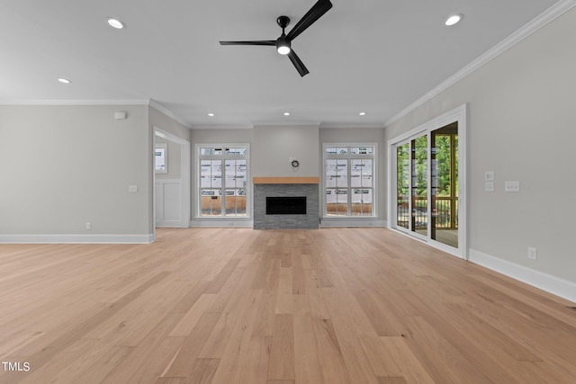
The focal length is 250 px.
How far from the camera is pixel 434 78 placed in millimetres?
3873

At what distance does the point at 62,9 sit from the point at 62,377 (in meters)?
3.04

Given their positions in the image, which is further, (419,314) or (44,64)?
(44,64)

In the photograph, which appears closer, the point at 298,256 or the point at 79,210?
the point at 298,256

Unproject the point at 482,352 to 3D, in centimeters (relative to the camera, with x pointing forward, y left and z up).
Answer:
(151, -118, -98)

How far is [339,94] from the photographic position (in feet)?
15.1

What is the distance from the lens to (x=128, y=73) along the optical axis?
3662 mm

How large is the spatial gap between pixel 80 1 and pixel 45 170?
3968mm

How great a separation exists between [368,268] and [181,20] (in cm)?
349

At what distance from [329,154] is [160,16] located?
17.0 ft

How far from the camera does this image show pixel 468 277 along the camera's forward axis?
2826 mm

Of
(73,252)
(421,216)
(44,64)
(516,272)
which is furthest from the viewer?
(421,216)

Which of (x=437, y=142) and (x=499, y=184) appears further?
(x=437, y=142)

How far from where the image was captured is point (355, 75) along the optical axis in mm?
3760

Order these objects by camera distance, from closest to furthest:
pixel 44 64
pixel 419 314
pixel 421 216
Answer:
pixel 419 314 → pixel 44 64 → pixel 421 216

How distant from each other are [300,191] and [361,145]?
215 cm

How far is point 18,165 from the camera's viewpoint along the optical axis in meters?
4.75

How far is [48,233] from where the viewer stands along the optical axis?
4.78 meters

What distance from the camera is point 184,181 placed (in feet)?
22.2

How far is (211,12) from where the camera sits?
2.39m

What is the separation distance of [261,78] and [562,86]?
11.3 ft

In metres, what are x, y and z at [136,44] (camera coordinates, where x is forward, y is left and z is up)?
(2.93, 1.78, 1.74)

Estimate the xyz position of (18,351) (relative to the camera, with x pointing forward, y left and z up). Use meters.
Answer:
(1.54, 1.66, -0.98)
